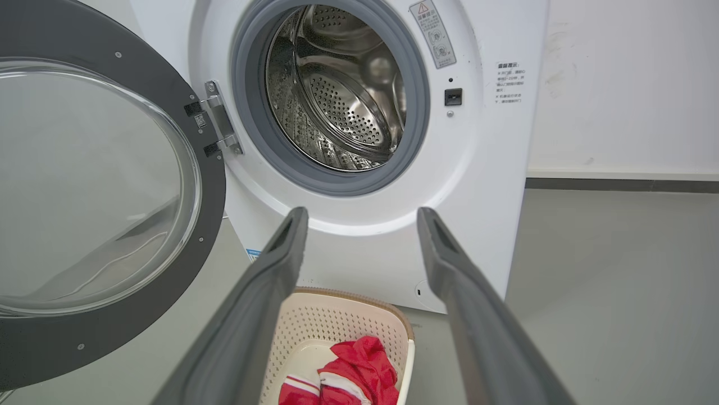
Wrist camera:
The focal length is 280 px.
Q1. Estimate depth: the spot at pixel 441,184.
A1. I'd say 44.9 centimeters.

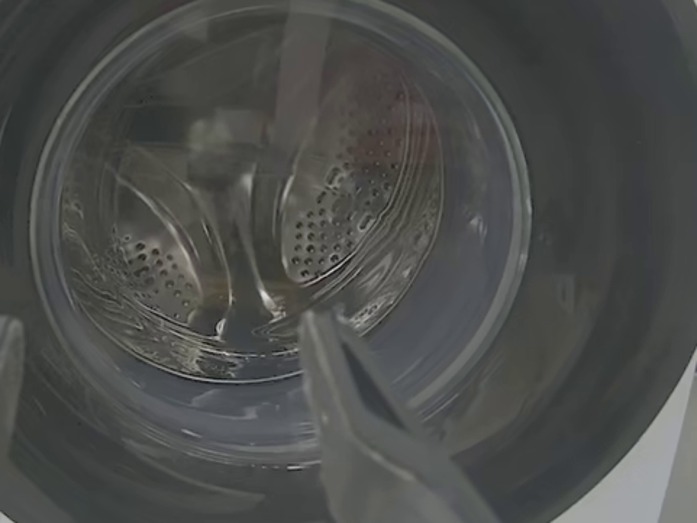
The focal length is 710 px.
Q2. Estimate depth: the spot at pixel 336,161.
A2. I'd say 48.7 centimeters.

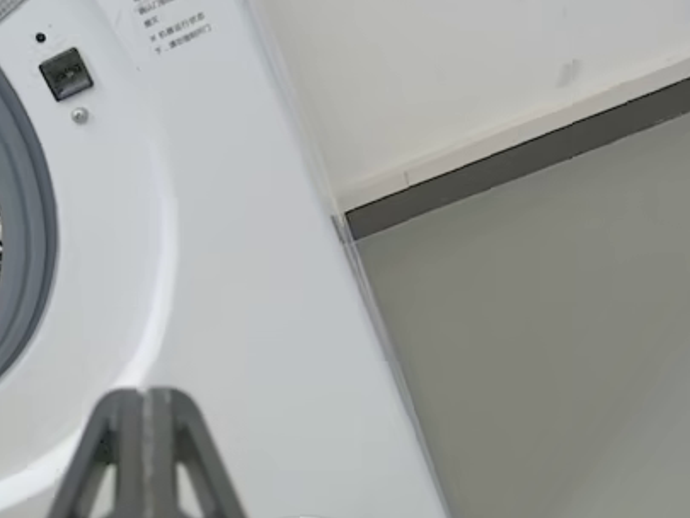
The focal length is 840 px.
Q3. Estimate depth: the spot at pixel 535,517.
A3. I'd say 72.5 centimeters.

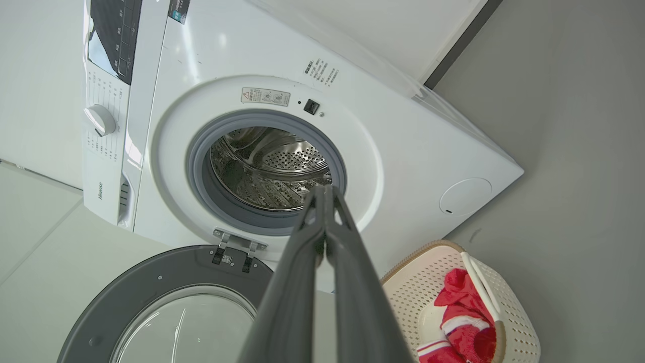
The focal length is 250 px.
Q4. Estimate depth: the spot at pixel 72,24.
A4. I'd say 80.8 centimeters.

